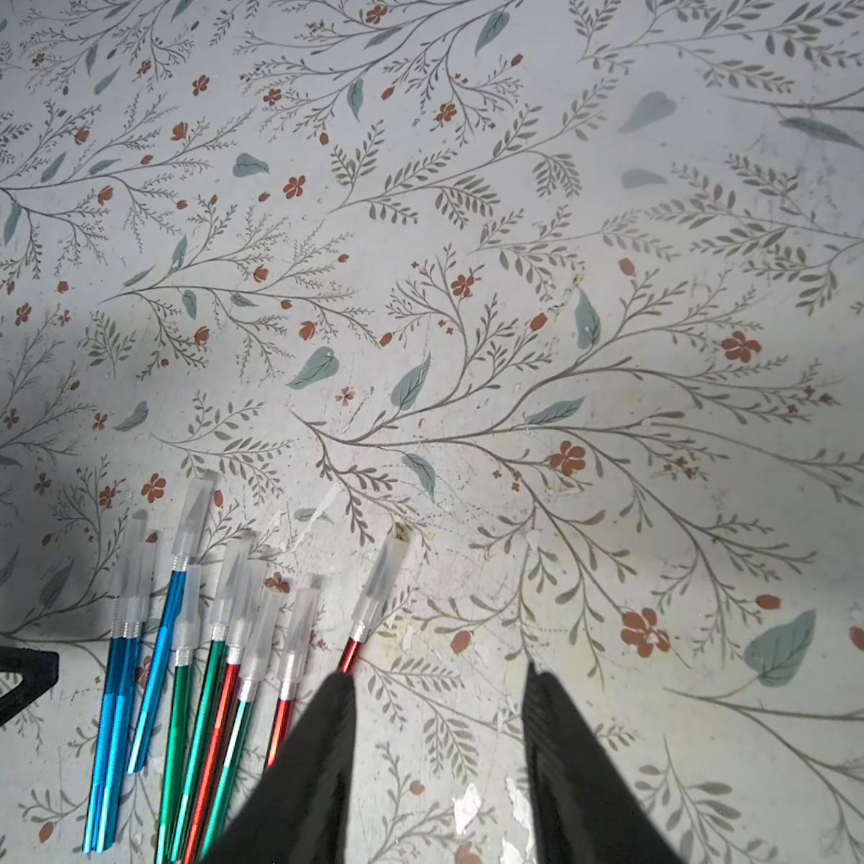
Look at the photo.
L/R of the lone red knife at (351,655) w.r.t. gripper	Left.
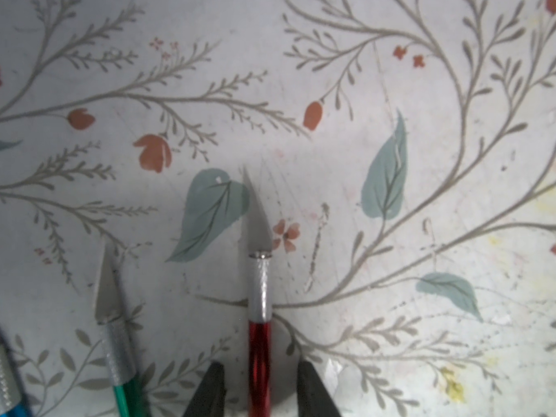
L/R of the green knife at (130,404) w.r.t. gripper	Left.
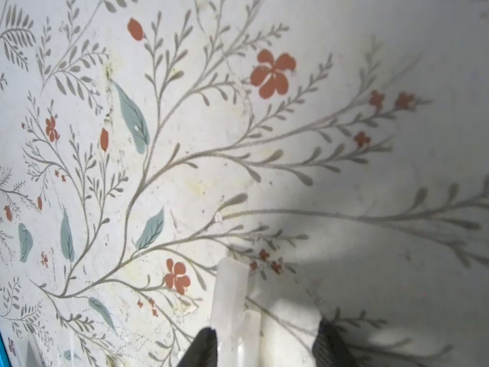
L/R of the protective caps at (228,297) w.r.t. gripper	Left.
